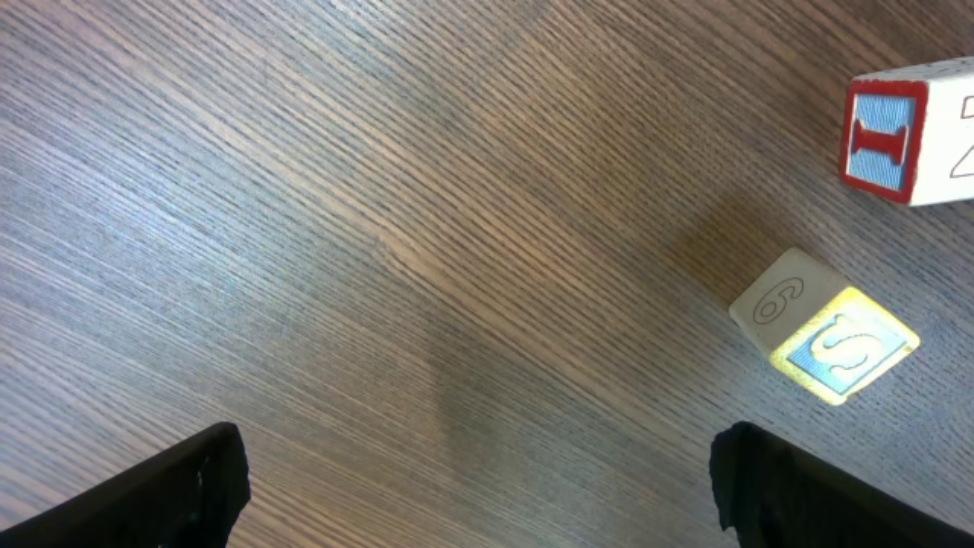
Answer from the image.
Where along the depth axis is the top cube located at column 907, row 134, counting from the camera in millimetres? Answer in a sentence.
Seen from the camera, the top cube located at column 907, row 134 lies at a depth of 118 mm.
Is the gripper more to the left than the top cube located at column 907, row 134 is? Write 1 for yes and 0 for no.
1
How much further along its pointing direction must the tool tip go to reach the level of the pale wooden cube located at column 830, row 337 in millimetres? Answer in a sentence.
Moving straight along its axis, the tool tip reaches the level of the pale wooden cube located at column 830, row 337 after 43 mm.
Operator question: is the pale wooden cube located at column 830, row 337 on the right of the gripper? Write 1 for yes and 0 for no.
1
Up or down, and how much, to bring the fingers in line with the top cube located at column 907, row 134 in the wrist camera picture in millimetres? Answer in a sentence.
To bring the jaws onto the top cube located at column 907, row 134 vertically in the wrist view, the gripper should travel 51 mm up.
